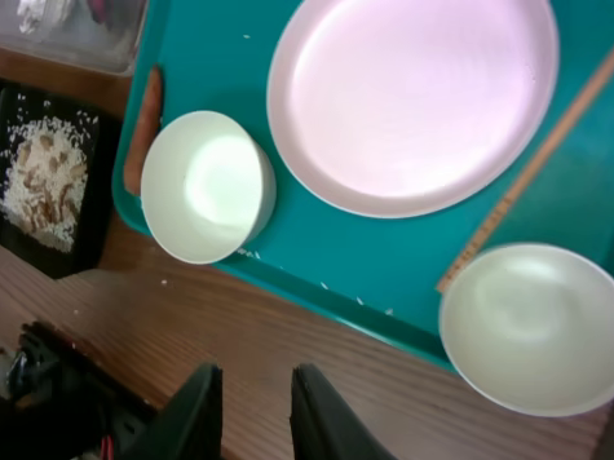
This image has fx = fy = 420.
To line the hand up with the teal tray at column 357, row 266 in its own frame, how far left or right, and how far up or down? Right by 7.5 cm, down by 8.4 cm.
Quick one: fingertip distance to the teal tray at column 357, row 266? Approximately 23.3 cm.
